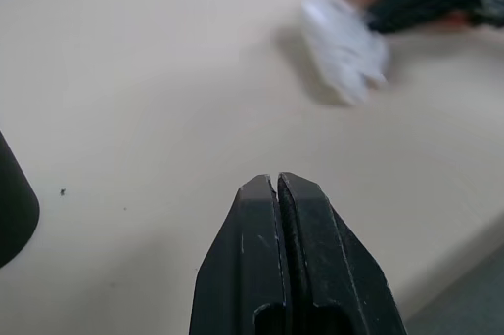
the white tissue length (inches) = 3.1
